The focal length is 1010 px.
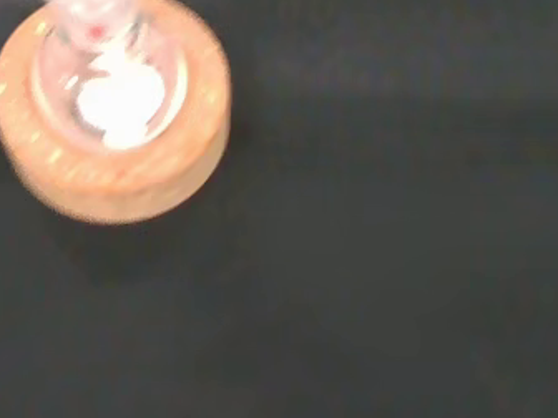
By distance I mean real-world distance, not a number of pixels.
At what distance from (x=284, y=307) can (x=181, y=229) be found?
0.148 feet

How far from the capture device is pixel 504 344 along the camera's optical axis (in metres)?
0.347

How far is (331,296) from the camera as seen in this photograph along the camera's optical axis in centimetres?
34.8

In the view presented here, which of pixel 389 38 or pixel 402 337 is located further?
pixel 389 38

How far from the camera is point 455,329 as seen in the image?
0.348 metres

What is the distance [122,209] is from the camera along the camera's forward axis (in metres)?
0.341

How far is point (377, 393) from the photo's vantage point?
1.106ft

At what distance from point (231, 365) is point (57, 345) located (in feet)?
0.189

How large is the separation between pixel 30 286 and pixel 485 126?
0.570 feet

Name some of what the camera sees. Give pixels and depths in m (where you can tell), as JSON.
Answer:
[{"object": "cork ring", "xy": [112, 181]}, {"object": "flask", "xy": [103, 78], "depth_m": 0.318}]

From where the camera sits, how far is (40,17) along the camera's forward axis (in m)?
0.346

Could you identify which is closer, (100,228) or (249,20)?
(100,228)

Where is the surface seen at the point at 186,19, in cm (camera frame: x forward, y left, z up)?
(35.0, 3.2, 6.6)

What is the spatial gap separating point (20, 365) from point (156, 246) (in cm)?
5.9

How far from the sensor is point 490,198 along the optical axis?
367mm

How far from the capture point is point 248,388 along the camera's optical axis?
0.335 meters

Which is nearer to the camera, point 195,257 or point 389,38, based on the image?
point 195,257

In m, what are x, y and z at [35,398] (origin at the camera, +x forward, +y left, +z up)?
(0.328, 0.078, -0.061)
